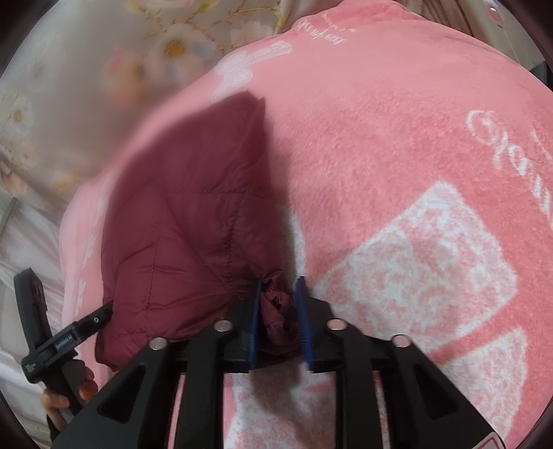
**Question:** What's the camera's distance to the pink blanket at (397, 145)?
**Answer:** 5.4in

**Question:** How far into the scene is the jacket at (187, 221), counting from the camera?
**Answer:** 5.0in

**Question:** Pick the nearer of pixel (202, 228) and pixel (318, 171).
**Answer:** Pixel (202, 228)

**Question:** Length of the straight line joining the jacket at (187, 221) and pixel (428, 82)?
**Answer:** 10.8in

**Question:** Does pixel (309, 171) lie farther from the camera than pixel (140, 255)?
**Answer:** Yes

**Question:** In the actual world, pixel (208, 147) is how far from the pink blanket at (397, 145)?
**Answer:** 5.6in

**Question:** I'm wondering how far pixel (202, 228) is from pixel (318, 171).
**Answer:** 3.8in

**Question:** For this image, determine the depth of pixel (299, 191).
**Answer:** 6.4in

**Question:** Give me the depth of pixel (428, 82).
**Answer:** 5.8in

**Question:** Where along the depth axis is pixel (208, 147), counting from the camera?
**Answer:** 5.6in

